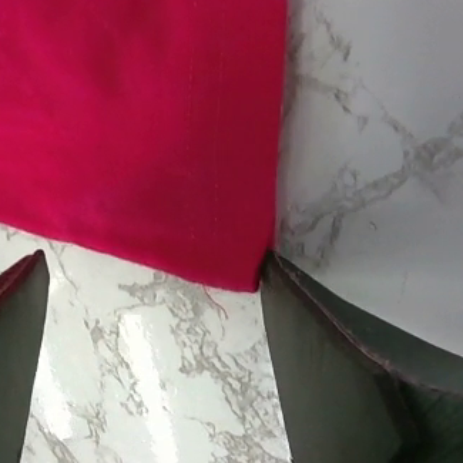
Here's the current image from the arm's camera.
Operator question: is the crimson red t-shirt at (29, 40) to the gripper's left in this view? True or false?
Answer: True.
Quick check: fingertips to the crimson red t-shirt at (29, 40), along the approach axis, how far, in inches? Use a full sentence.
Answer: Measured along the approach axis, the fingertips are short of the crimson red t-shirt at (29, 40) by 1.8 in.
